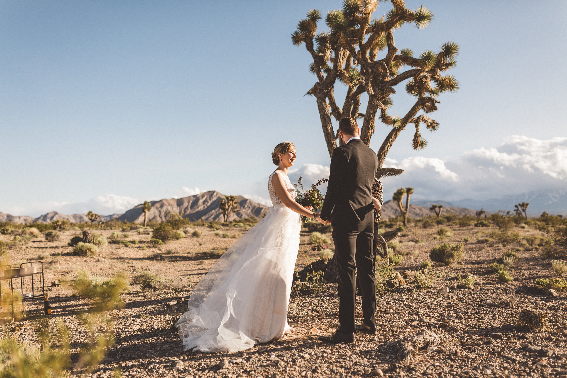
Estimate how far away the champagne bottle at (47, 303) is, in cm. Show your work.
Endpoints: (46, 292), (47, 315)
Physical size ~ 38.8 cm
Apparent size = sqrt((47 - 46)**2 + (315 - 292)**2) = 23 px
Focal length ~ 310 px
Depth = focal length * physical size / apparent size = 310 * 38.8 / 23 = 523.0 cm
